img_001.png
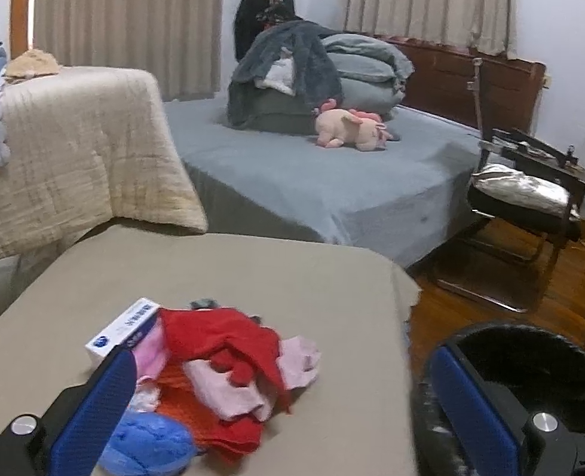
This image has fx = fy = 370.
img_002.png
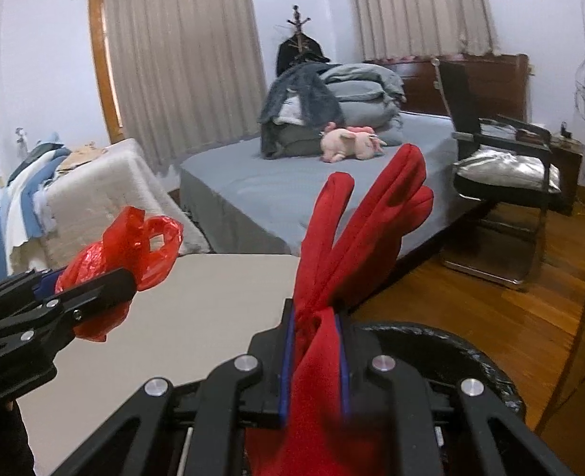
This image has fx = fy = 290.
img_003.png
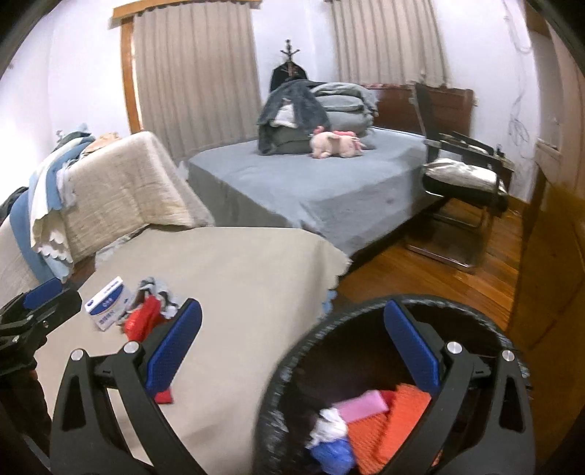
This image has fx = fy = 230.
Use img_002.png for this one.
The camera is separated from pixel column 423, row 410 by 2.2 inches.
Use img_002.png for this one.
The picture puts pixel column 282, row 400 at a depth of 2.7 inches.
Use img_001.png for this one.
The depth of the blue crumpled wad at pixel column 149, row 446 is 10.0 inches.
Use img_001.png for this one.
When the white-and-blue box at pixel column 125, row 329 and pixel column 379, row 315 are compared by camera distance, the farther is pixel column 379, row 315.
